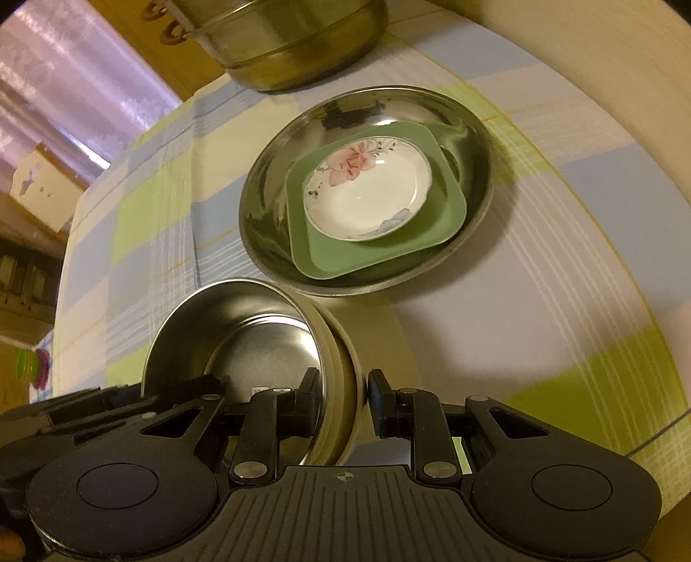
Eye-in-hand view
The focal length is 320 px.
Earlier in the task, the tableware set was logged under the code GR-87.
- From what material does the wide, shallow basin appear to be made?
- It appears to be made of shiny metal.
- How far away does the white flower-painted saucer near (371,199) sit from the point where this was shot? Roughly is fine. Tell me briefly.
- 26 centimeters or so.
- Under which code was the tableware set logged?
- The tableware set was logged under the code GR-87.
- Quick one: depth of the square green plate near (337,255)? Roughly is fine. Tell me briefly.
- It's about 25 centimeters away.
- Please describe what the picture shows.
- A black gripper is positioned at a round vessel on a table with a checked covering, near other dishes and a large pot.
- please estimate depth for the wide shallow steel basin near (475,129)
Roughly is fine. Tell me briefly.
- Somewhere near 21 centimeters.
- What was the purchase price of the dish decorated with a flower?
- The photo cannot show this.
